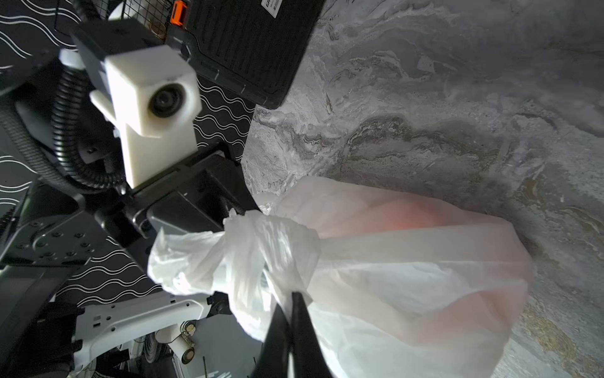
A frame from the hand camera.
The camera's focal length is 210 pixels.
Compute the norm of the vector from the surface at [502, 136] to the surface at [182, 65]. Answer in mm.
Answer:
368 millimeters.
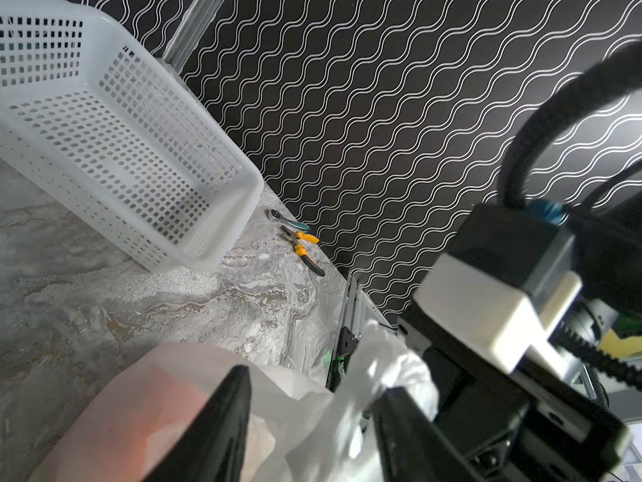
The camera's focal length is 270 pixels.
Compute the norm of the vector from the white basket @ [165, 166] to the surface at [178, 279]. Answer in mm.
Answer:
203 millimeters.
